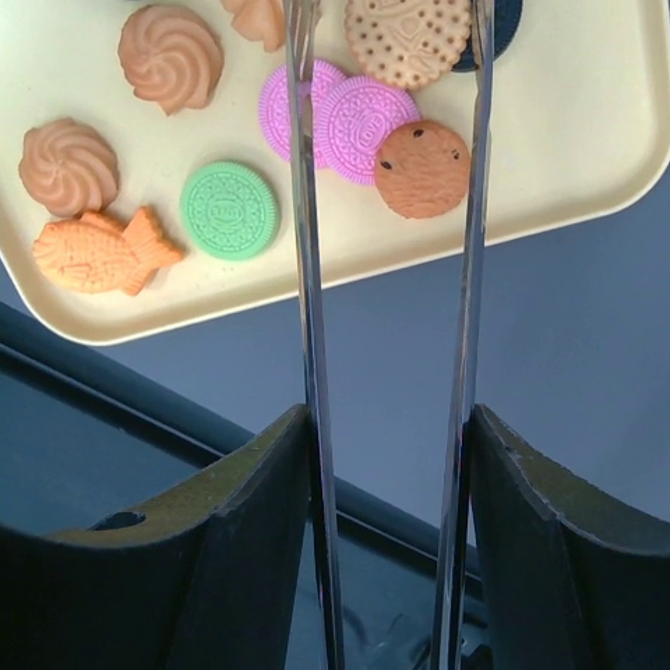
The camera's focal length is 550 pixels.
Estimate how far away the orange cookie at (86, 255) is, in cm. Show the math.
Actual span ≈ 6.0 cm
Endpoints: (37, 260), (176, 247)
Span in the image = sqrt((176 - 37)^2 + (260 - 247)^2) = 140 px
Distance from the camera = focal length * actual span / span in the image = 550 * 6.0 / 140 = 23.6 cm
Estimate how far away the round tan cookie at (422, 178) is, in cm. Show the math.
Actual span ≈ 4.0 cm
Endpoints: (422, 120), (422, 218)
Span in the image = 218 - 120 = 98 px
Distance from the camera = focal length * actual span / span in the image = 550 * 4.0 / 98 = 22.4 cm
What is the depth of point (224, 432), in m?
0.305
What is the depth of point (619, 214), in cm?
25.1
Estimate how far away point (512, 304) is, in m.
0.267
